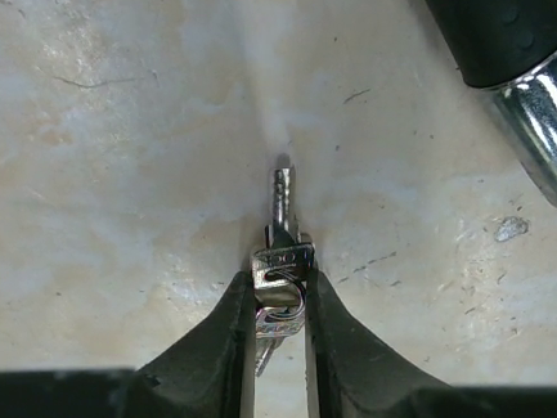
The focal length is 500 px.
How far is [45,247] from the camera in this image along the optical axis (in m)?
0.142

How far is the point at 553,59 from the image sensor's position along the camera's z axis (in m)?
0.088

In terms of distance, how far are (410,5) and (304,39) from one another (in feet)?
0.074

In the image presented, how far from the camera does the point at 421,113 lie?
118 mm

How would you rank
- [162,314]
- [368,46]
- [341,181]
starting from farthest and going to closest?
[162,314] > [341,181] > [368,46]

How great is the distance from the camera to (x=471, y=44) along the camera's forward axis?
0.091 m

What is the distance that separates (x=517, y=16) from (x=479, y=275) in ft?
0.281

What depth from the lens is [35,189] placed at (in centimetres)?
13.0

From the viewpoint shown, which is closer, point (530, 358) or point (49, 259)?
point (49, 259)

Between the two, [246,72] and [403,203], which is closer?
[246,72]

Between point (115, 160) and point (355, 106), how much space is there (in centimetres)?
6.0

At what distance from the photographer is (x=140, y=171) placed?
12.7 cm

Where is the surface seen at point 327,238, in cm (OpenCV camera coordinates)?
(1.4, 0.8, 14.1)

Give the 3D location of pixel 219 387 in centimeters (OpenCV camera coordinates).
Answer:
(-0.9, 2.6, 7.2)

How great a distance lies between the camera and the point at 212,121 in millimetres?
119

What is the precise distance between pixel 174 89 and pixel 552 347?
0.499 feet

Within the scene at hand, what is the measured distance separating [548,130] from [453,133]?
0.026 m

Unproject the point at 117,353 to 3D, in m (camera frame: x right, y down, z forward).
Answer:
(-0.056, 0.050, 0.172)

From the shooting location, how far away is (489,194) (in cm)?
13.2

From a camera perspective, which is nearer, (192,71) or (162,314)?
(192,71)

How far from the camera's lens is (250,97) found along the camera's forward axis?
0.115 meters

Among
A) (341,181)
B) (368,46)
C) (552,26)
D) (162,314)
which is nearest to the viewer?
(552,26)

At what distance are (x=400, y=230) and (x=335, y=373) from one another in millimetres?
69
